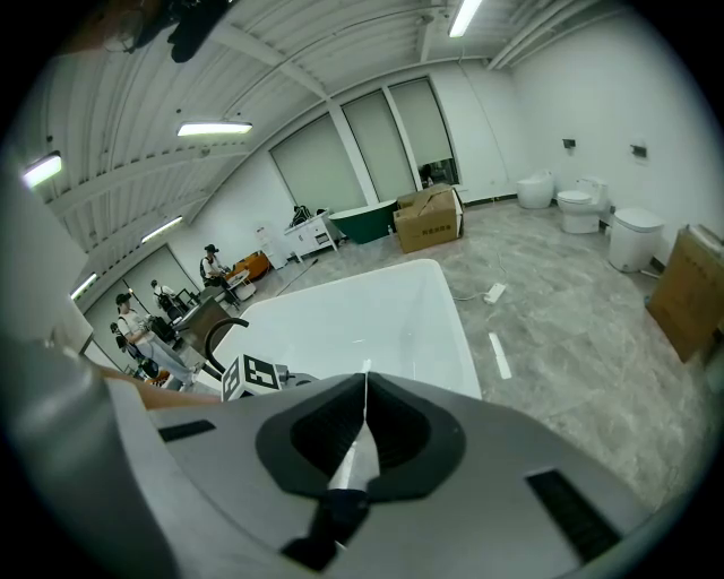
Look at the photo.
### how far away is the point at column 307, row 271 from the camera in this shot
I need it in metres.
~3.164m

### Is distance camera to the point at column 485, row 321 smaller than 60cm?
no

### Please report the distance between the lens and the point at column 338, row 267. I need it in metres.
~2.718m

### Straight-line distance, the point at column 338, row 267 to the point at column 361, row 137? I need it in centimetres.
~255.6cm

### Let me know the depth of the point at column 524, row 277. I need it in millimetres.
~1150mm

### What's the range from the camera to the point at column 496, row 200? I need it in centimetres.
~263.3cm

